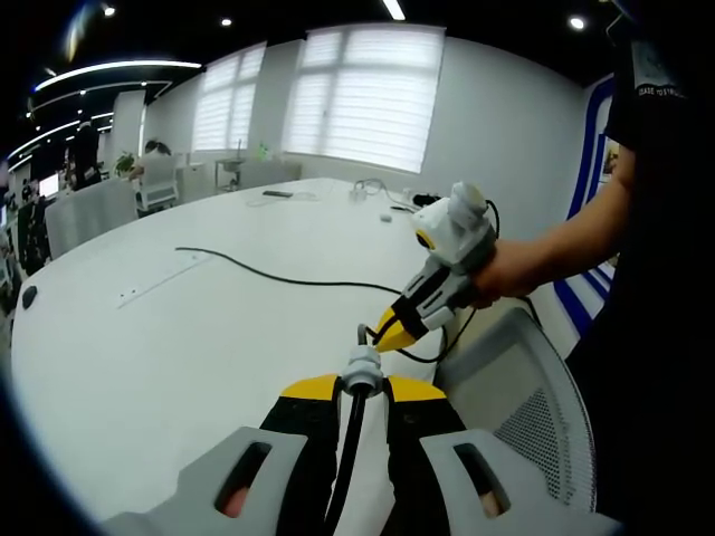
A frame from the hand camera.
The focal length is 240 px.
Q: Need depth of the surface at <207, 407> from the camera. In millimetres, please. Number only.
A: 215
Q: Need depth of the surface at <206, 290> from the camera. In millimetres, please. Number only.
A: 415
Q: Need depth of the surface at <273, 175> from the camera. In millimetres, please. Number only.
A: 1640
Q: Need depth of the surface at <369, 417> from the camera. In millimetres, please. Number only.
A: 261
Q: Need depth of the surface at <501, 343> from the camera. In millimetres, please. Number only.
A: 271
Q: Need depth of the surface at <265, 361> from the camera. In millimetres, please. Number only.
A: 309
